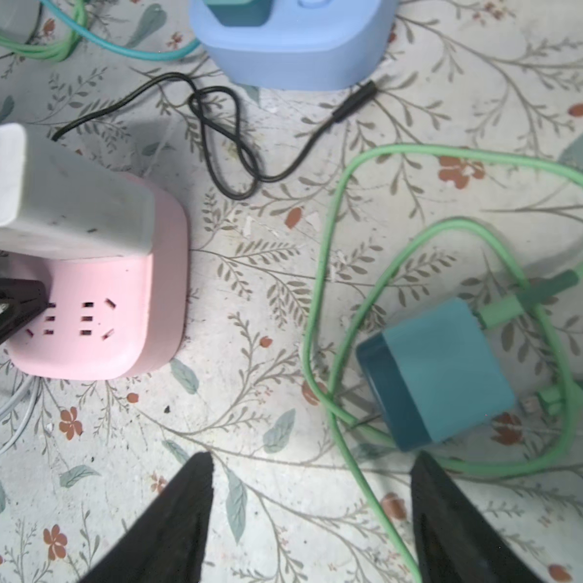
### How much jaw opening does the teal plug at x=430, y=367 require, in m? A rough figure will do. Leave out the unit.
0.04

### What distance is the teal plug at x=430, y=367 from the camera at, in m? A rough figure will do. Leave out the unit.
0.12

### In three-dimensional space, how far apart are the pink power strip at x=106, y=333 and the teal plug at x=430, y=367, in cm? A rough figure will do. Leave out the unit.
15

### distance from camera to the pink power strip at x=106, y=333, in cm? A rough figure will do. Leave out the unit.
16

